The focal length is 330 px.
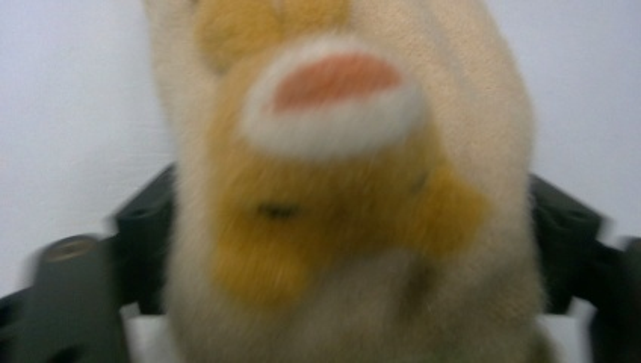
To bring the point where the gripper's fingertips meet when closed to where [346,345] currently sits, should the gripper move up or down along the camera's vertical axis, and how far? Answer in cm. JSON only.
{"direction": "down", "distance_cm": 3.0}

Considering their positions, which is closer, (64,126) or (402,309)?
(402,309)

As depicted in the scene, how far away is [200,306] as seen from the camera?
71 mm

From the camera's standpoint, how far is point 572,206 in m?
0.07

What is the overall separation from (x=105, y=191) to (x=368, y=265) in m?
0.09

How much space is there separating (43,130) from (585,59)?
19.4cm

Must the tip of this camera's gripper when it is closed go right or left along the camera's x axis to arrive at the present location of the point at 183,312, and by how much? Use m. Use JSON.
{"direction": "left", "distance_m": 0.040}

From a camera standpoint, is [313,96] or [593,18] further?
[593,18]

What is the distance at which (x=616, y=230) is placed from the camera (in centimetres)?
10.4

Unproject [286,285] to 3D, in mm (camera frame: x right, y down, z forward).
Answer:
(-7, 22, 70)

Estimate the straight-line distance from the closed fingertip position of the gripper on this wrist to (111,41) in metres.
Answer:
0.10

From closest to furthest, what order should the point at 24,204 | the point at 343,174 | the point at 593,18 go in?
the point at 343,174
the point at 24,204
the point at 593,18

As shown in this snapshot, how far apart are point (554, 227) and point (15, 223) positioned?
15.0cm

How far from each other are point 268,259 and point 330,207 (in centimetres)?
1.7

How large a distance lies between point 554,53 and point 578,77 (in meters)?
0.01

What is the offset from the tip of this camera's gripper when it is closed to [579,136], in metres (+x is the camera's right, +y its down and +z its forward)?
(0.081, -0.022, 0.001)

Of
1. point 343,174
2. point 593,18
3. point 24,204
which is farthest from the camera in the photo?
point 593,18

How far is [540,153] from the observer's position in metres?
0.11

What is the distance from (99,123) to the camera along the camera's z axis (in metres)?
0.11

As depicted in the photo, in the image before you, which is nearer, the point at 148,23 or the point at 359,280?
the point at 359,280

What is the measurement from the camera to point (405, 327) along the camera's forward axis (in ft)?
0.24

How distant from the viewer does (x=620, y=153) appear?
11.1 cm

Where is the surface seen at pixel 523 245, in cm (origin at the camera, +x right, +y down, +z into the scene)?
(4.7, 1.5, 7.5)

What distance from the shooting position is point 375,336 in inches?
2.88

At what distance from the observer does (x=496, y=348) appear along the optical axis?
0.07m

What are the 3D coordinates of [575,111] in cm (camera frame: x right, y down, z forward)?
(9.1, -2.5, 11.6)

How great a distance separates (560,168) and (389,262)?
0.248ft
